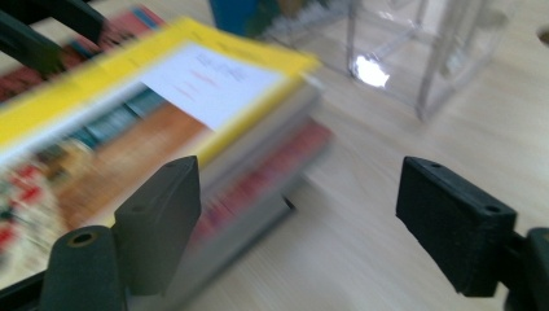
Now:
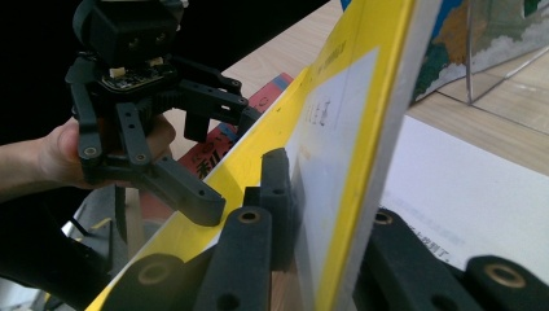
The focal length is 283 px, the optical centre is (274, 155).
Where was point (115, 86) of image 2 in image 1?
out of view
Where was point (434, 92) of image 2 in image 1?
[269, 36]
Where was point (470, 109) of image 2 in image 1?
[290, 50]
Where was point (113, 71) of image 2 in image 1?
out of view
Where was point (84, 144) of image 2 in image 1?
out of view
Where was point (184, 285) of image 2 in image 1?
on the gripper
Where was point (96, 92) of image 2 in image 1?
out of view
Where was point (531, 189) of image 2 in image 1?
hidden
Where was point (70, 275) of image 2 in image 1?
out of view
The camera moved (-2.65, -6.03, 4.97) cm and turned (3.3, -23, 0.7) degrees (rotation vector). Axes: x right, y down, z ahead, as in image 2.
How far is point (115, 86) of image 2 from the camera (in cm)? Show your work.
Match in image 1: out of view, so can't triangulate
Depth ≈ 16.7 cm
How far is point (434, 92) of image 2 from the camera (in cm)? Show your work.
Match in image 1: (269, 36)
Lens distortion: small
Without the rotation = (269, 36) rotated by (-3.3, 23, -0.7) degrees = (385, 46)
Shift in x = 385 − 434 = -49 px
Pixels from centre = 385 − 274 = 111 px
Depth = (focal length × move right − pixels from centre × move ahead) / shift = (283 × (-2.65) − 111 × 4.97) / (-49) = (-749.95 − 551.67) / (-49) = -1301.62 / (-49) = 26.6 cm
